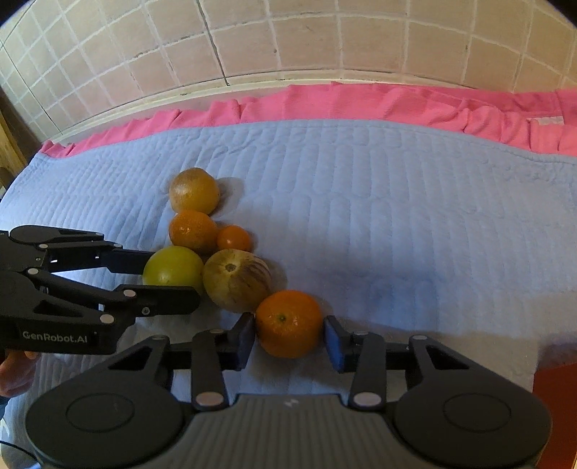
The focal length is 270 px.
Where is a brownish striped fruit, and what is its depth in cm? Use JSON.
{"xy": [236, 280], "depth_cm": 16.1}
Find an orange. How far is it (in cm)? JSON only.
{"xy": [289, 323], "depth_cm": 13.2}
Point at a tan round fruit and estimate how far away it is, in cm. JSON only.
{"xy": [194, 191], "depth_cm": 20.6}
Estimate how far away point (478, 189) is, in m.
0.20
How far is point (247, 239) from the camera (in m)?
0.20
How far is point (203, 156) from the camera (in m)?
0.26
